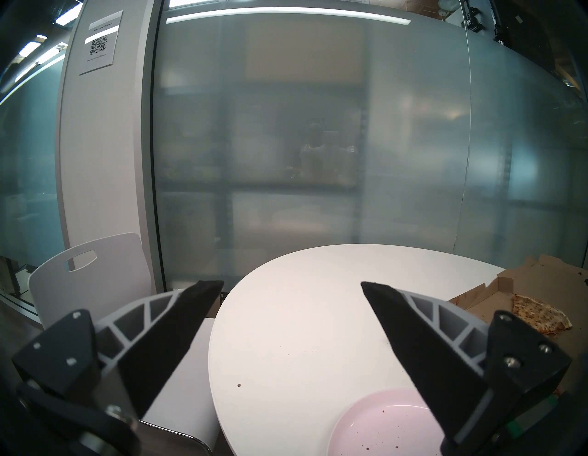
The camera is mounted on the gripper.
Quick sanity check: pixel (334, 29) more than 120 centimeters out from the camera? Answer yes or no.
No
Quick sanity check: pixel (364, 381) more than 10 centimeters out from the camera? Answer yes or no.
Yes
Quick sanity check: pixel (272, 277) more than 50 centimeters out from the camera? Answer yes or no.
Yes
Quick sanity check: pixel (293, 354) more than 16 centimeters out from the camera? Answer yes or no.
Yes
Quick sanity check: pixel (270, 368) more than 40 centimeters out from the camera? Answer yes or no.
No
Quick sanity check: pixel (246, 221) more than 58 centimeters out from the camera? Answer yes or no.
Yes
